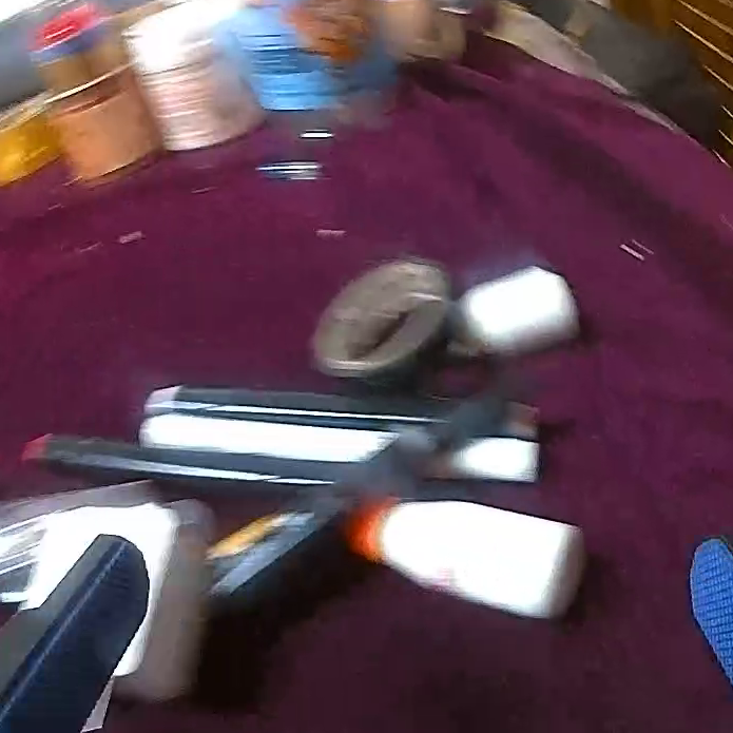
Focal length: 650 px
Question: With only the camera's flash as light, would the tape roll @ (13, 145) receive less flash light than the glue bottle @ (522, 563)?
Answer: yes

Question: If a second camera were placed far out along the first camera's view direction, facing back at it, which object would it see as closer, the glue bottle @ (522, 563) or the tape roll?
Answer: the tape roll

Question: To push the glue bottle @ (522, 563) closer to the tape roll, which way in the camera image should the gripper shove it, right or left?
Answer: left

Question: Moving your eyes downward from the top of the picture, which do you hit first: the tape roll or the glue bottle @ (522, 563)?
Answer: the tape roll

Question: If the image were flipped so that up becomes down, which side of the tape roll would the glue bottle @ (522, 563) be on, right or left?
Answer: right

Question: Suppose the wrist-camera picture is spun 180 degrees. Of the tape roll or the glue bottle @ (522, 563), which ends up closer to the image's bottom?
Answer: the tape roll

